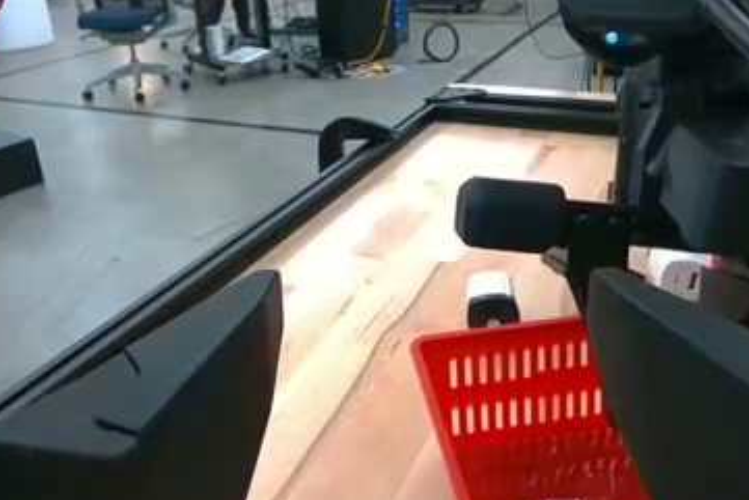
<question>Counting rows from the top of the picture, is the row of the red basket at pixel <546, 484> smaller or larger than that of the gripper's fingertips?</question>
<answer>The row number is larger for the red basket at pixel <546, 484>.</answer>
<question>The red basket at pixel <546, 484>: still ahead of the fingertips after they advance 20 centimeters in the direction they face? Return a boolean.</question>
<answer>False</answer>
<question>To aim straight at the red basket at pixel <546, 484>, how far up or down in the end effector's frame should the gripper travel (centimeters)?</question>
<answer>16.9 centimeters down relative to the gripper axis.</answer>
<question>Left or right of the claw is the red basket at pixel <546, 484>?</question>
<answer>The red basket at pixel <546, 484>? right.</answer>
